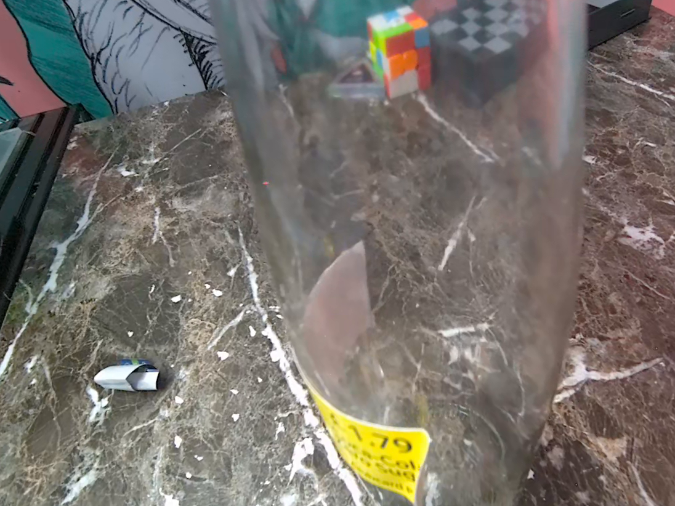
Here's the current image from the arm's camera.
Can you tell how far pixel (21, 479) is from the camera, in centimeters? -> I'd say 25.7 centimeters.
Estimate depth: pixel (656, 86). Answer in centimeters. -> 36.9 centimeters, roughly.
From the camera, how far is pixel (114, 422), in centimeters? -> Its depth is about 26.7 centimeters.
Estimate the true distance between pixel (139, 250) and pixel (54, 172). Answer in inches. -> About 7.5 inches.
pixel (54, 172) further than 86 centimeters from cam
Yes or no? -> no
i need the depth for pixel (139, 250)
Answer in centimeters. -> That's 37.5 centimeters.
